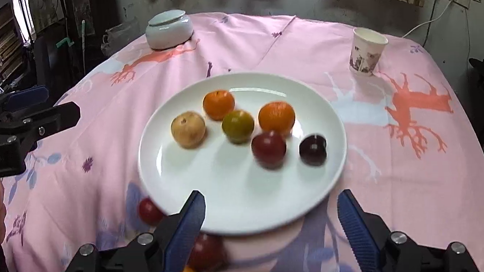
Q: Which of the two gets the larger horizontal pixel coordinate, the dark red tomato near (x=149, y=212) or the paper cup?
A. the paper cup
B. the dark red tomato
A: A.
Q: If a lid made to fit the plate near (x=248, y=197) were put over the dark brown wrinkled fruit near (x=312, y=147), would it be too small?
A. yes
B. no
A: B.
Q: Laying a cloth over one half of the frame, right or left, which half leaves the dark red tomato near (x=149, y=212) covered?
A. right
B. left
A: B.
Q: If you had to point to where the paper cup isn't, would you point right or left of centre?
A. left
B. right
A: A.
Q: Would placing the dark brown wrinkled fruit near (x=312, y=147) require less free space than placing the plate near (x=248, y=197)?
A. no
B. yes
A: B.
